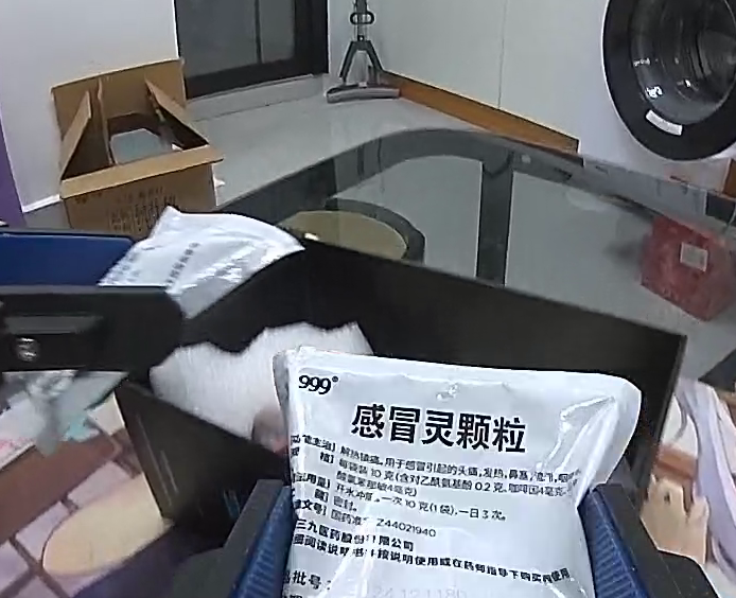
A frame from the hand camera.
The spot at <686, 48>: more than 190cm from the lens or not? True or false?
false
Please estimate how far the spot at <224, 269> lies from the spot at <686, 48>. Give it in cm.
151.1
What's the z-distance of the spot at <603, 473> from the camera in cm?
12.2
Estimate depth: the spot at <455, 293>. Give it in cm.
26.7
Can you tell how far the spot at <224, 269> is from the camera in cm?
16.0
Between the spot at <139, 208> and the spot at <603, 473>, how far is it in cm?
131.6
